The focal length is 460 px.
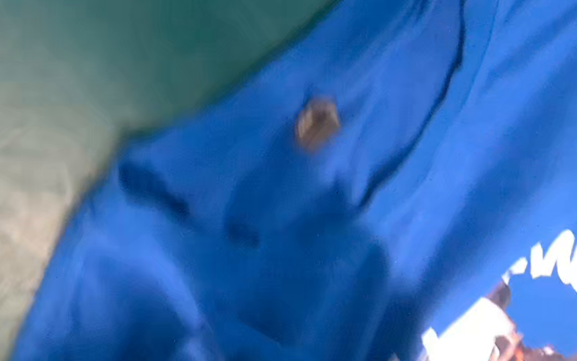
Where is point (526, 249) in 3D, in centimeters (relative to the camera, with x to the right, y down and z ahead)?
(10.4, 2.6, 21.6)

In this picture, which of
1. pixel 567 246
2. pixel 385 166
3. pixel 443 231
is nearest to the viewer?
pixel 385 166

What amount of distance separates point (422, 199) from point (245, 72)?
9.3 cm

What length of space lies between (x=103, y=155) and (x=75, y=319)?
0.207 ft

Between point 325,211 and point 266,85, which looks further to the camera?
point 325,211

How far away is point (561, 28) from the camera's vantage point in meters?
0.19

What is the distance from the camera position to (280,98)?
17.5cm

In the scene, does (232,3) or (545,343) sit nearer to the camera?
(232,3)

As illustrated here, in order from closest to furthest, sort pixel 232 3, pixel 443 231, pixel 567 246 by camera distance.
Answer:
pixel 232 3
pixel 443 231
pixel 567 246

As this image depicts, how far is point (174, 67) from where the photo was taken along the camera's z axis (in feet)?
0.52

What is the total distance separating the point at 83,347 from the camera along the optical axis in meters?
0.18

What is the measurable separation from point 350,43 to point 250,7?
0.136 ft

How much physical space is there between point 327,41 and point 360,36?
13mm

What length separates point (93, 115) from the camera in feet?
0.51

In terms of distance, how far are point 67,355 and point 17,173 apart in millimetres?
73

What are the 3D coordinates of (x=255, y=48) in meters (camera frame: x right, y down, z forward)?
(-0.013, -0.047, 0.166)

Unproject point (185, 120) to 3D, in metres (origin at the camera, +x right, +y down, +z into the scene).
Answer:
(-0.039, -0.022, 0.167)

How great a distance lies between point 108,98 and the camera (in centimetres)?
15.4

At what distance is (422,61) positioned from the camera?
17.9 centimetres

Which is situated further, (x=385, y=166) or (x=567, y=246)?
(x=567, y=246)

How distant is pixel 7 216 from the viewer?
0.16 m

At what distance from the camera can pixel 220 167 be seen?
17.8 cm

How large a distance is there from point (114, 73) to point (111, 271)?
7.1cm
